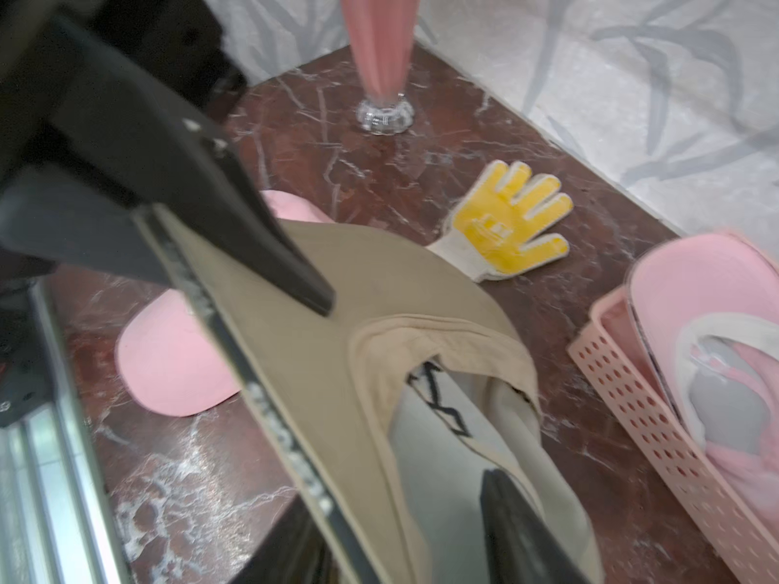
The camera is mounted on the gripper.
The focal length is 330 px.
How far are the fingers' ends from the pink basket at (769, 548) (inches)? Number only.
13.1
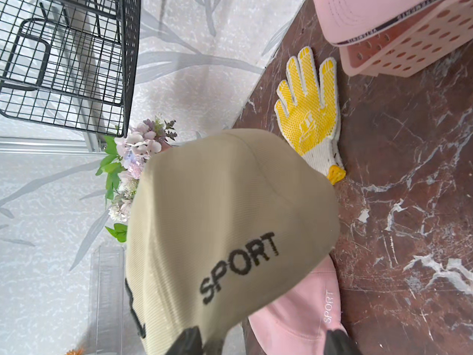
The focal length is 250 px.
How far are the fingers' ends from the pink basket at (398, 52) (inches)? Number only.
9.9
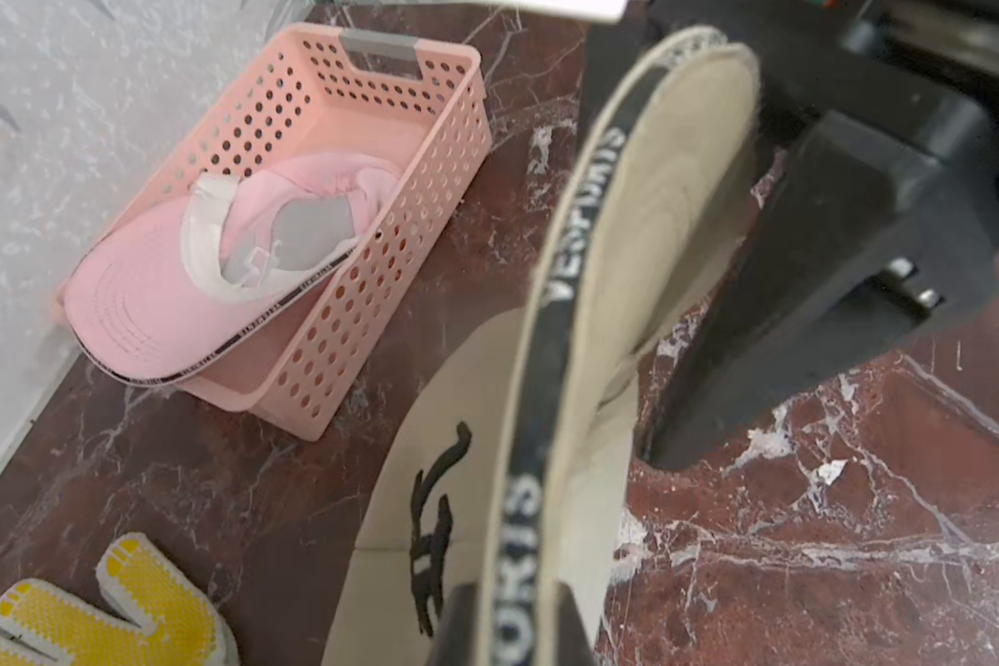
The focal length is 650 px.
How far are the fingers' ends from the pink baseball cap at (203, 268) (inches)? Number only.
16.7
